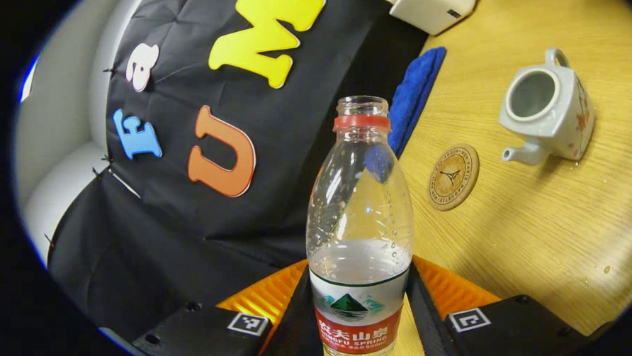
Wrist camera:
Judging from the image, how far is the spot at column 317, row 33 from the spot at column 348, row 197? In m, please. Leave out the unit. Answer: 0.593
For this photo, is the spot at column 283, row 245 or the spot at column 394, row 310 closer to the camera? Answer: spot at column 394, row 310
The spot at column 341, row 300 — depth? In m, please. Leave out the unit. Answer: 0.093
